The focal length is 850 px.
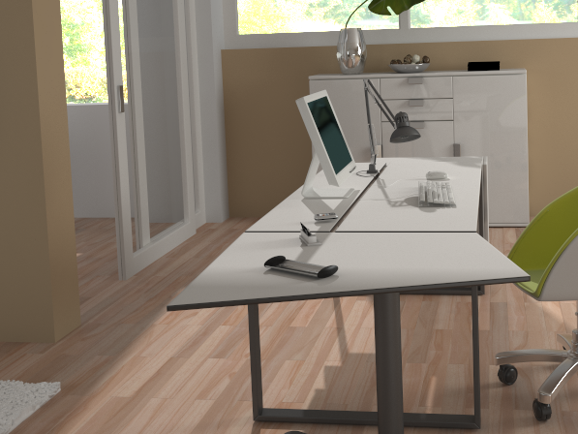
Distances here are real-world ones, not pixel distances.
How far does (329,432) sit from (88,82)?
11.3m

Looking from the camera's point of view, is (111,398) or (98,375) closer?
(111,398)

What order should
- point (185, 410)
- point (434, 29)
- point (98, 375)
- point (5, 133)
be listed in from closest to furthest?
point (185, 410) → point (98, 375) → point (5, 133) → point (434, 29)

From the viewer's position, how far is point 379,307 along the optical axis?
2.60 m

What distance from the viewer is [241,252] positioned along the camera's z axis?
107 inches

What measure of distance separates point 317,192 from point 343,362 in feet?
2.36

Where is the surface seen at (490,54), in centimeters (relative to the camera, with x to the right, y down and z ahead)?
(146, -117, 602)

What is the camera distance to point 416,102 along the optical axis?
5.82 m

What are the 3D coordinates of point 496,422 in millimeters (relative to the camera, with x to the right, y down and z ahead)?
(724, 712, 3023)

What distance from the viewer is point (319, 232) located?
9.60 feet

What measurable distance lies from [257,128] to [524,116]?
204 centimetres

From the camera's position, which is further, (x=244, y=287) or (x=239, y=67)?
(x=239, y=67)

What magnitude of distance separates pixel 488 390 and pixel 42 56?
2420mm

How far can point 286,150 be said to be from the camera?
6.54 m

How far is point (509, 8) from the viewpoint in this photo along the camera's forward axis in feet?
19.8

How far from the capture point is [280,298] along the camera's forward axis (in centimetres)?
224

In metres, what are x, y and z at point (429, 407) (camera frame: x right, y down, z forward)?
(0.52, 0.69, 3.18)

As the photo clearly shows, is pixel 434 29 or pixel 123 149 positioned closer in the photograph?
pixel 123 149

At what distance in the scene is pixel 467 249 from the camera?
2600 mm

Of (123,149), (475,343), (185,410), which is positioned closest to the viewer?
(475,343)

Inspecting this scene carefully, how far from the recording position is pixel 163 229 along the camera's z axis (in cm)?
570

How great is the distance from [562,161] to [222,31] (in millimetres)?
2740

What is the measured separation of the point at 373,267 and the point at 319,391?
1.07 meters
